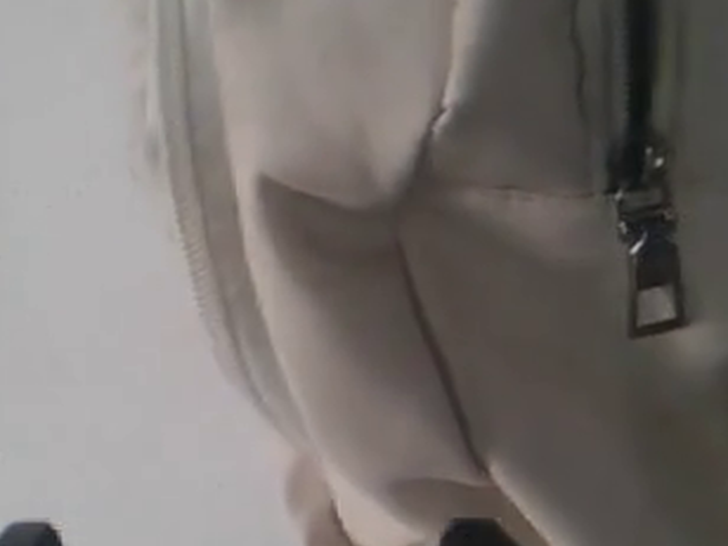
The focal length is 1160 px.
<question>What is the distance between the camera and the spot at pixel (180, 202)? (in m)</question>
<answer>0.238 metres</answer>
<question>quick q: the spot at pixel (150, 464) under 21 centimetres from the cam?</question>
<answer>No</answer>
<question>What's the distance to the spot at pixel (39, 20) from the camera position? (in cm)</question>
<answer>39.9 centimetres</answer>
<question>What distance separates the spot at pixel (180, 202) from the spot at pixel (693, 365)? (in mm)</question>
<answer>118 millimetres</answer>
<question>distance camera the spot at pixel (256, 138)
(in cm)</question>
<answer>23.6 centimetres</answer>
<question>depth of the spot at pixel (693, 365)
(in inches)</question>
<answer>10.5 inches</answer>
